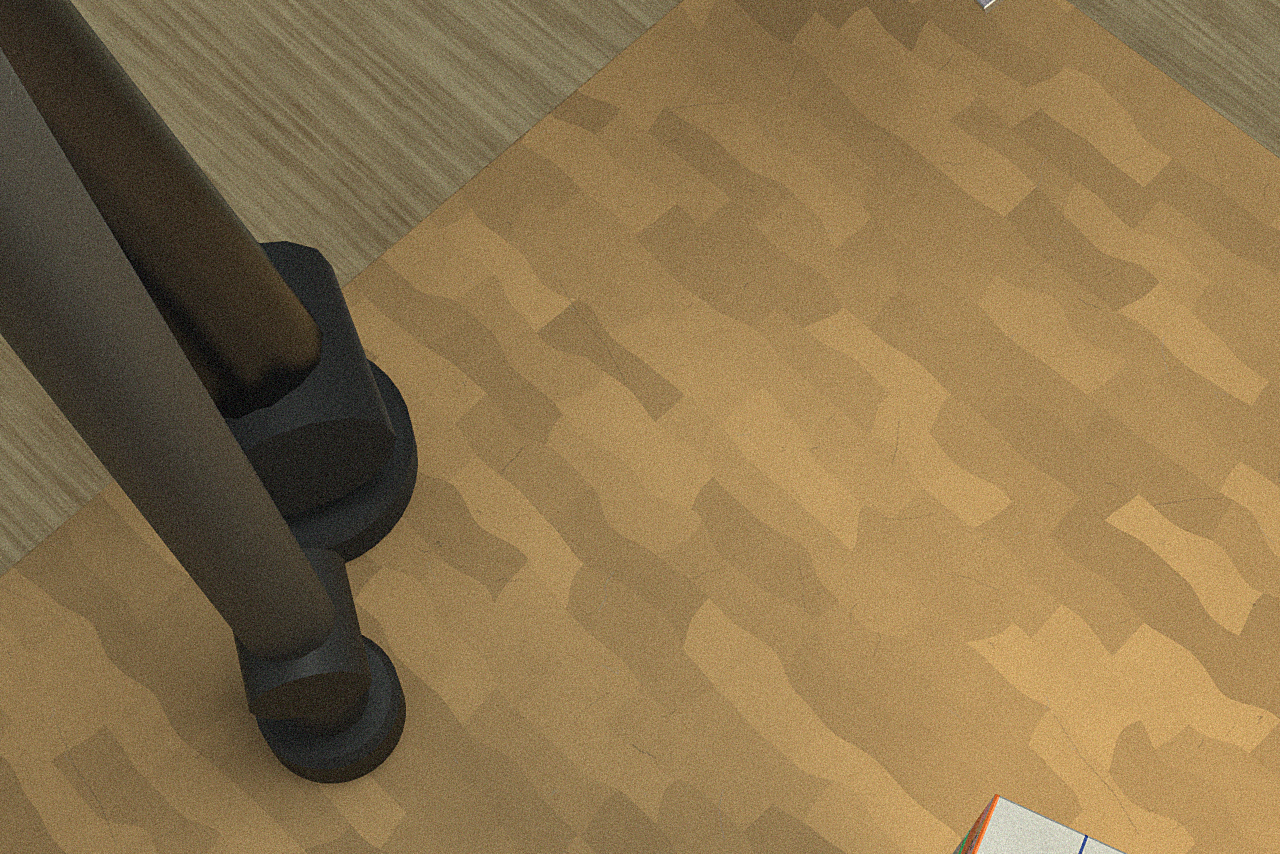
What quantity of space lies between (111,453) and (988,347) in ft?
1.827

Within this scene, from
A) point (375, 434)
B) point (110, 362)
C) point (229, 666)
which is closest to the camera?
point (110, 362)

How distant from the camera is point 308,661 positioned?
2.639 feet

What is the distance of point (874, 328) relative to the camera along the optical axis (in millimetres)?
1040

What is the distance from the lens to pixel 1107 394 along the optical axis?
1.025 m

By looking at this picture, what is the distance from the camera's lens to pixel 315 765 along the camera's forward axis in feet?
2.975

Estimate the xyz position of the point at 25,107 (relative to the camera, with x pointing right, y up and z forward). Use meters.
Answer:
(-0.145, 0.076, 0.464)

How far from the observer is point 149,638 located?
96.5 centimetres

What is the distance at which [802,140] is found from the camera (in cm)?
108.8

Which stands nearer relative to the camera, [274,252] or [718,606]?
[274,252]

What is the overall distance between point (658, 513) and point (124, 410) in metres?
0.452

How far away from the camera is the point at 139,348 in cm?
55.8

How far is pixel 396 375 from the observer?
3.366ft

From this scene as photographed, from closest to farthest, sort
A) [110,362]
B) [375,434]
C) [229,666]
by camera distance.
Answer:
[110,362]
[375,434]
[229,666]

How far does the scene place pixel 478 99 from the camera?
6.229ft

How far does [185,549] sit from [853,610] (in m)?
0.397

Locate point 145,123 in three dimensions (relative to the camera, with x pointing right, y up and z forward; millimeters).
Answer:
(-174, 107, 690)

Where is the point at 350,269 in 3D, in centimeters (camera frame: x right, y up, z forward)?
(-26.9, 14.6, 182.0)

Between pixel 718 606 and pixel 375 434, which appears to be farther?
pixel 718 606

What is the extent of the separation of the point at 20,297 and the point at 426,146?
1390 mm

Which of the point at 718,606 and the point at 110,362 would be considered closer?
the point at 110,362

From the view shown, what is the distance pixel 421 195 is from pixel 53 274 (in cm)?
136.3

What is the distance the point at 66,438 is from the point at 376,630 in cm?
87.1
